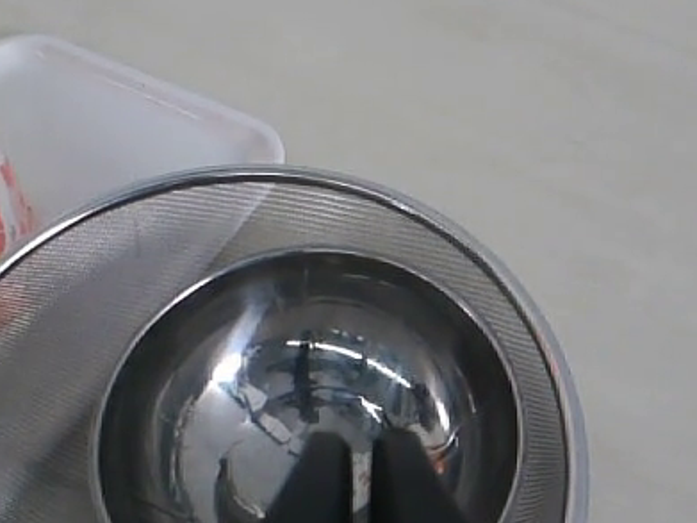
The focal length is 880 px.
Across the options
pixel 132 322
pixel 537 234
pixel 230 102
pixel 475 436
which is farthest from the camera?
pixel 230 102

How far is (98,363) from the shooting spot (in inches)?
13.63

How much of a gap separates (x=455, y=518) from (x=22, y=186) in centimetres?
37.4

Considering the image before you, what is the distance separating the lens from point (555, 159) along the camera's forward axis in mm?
445

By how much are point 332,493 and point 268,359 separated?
0.711 ft

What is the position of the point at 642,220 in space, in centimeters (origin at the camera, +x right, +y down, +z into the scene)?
(14.1, -2.0, 41.9)

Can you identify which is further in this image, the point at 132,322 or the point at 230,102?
the point at 230,102

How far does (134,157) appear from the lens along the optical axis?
0.431 metres

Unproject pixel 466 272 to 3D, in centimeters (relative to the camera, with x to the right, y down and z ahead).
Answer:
(4.1, 0.4, 30.2)

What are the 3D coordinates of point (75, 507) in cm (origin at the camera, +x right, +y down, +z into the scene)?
(-9.9, 9.0, 32.5)

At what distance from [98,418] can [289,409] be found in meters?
0.065

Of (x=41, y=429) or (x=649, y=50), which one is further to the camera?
(x=649, y=50)

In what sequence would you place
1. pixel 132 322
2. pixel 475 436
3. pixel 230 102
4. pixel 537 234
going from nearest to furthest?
pixel 475 436
pixel 132 322
pixel 537 234
pixel 230 102

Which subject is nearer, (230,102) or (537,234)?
(537,234)

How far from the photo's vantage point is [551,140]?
0.453 meters

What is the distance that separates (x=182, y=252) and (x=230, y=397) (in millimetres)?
63

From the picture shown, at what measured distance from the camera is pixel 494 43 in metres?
0.500

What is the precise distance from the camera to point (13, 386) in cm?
31.7

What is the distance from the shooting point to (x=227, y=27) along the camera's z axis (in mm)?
513

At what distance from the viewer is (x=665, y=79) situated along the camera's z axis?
479 millimetres

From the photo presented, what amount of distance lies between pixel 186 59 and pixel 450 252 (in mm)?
254

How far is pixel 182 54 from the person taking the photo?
0.499 m
